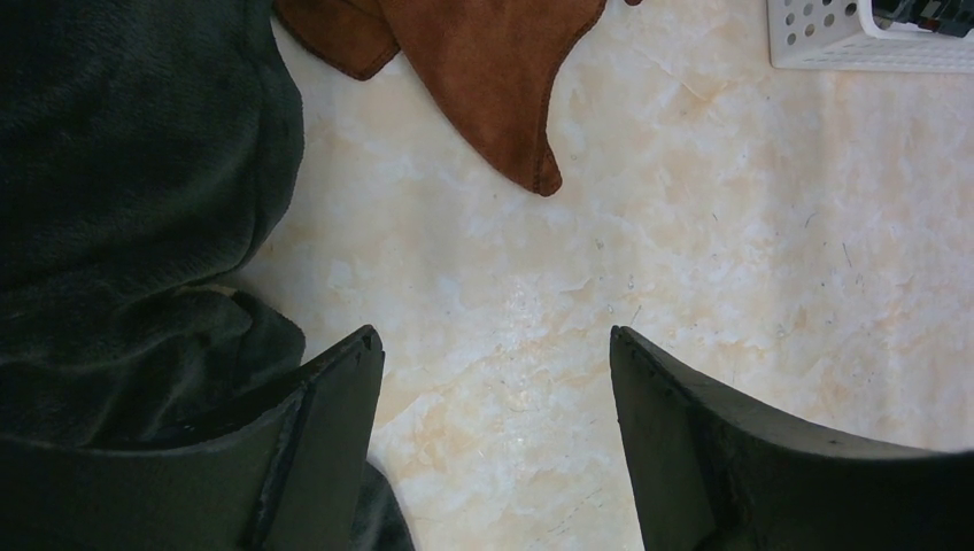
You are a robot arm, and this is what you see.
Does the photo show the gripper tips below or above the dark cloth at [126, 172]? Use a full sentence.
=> In the photo, the gripper tips are below the dark cloth at [126, 172].
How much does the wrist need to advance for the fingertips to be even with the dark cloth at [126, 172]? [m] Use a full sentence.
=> The dark cloth at [126, 172] lies ahead of the gripper tips, along the gripper axis, by 0.033 meters.
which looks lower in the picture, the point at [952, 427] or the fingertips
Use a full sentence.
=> In the picture, the point at [952, 427] appears lower than the fingertips.
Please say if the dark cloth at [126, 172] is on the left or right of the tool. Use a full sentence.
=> In this image, the dark cloth at [126, 172] sits on the gripper's left.
